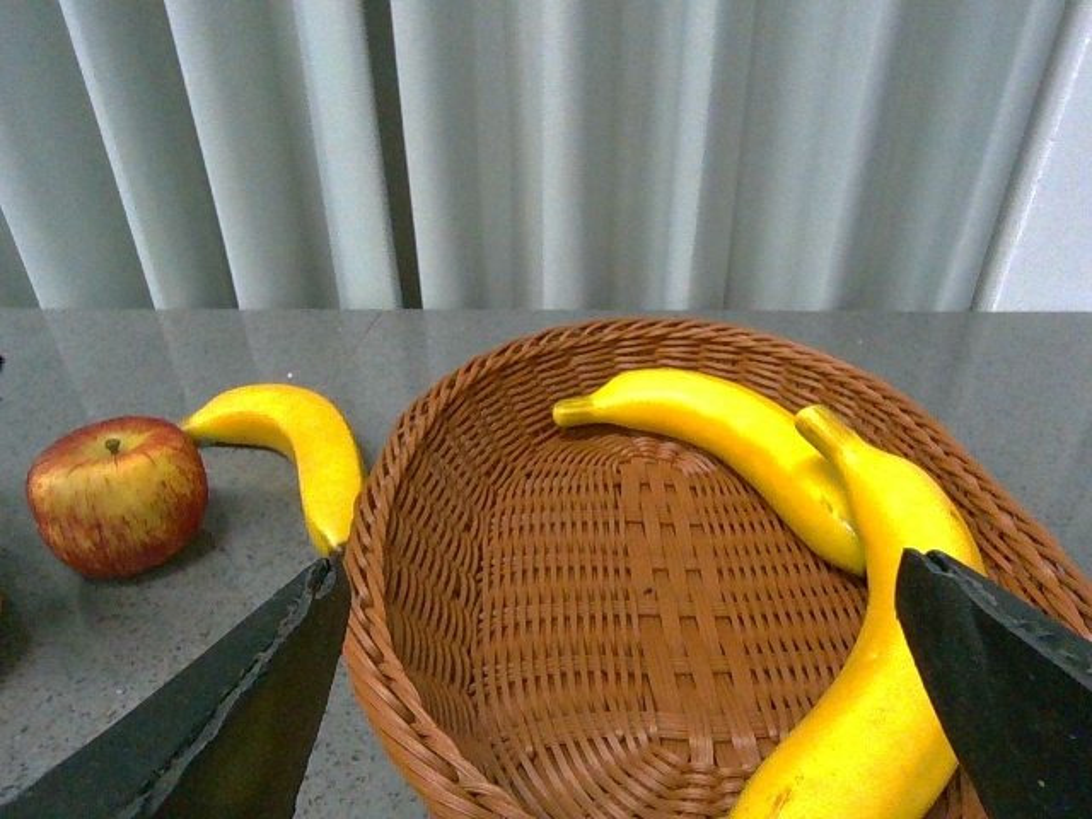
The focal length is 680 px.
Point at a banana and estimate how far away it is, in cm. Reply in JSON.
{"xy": [707, 410], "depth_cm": 36.7}
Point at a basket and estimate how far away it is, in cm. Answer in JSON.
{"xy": [592, 630], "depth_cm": 27.9}
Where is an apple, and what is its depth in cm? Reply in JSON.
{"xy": [115, 490], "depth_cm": 30.1}
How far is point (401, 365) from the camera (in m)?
0.526
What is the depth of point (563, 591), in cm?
29.8
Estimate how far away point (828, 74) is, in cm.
54.6
